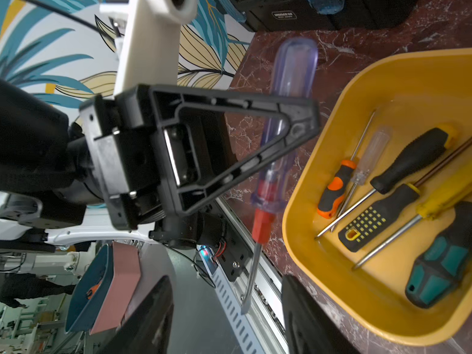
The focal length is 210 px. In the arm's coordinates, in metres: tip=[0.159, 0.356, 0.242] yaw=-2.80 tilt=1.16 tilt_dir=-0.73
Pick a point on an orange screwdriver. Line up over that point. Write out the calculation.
Orange screwdriver: at (334, 193)
Where the gripper would land: (375, 284)
Error right in the picture ≈ -0.013 m
Error up in the picture ≈ 0.099 m
Picture right, in the arm's axes = (cos(yaw), sin(yaw)) = (cos(-2.80), sin(-2.80)) = (-0.942, -0.335)
Picture up, in the arm's axes = (-sin(yaw), cos(yaw)) = (0.335, -0.942)
Move = error right × picture right + error up × picture up = -0.013 × (-0.942, -0.335) + 0.099 × (0.335, -0.942) = (0.045, -0.089) m
Target = tip + move = (0.159, 0.356) + (0.045, -0.089) = (0.204, 0.267) m
Distance to move = √(0.045² + (-0.089)²) = 0.100 m
Lined up to begin with (within 0.02 m)? 0.100 ≥ 0.02, so no
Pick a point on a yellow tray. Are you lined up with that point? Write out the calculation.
Yellow tray: at (427, 89)
Where the gripper would land: (375, 284)
Error right in the picture ≈ 0.108 m
Error up in the picture ≈ 0.184 m
Picture right, in the arm's axes = (cos(yaw), sin(yaw)) = (cos(-2.80), sin(-2.80)) = (-0.942, -0.335)
Picture up, in the arm's axes = (-sin(yaw), cos(yaw)) = (0.335, -0.942)
Move = error right × picture right + error up × picture up = 0.108 × (-0.942, -0.335) + 0.184 × (0.335, -0.942) = (-0.040, -0.210) m
Target = tip + move = (0.159, 0.356) + (-0.040, -0.210) = (0.119, 0.146) m
Distance to move = √((-0.040)² + (-0.210)²) = 0.214 m
Lined up (within 0.02 m)? 0.214 ≥ 0.02, so no
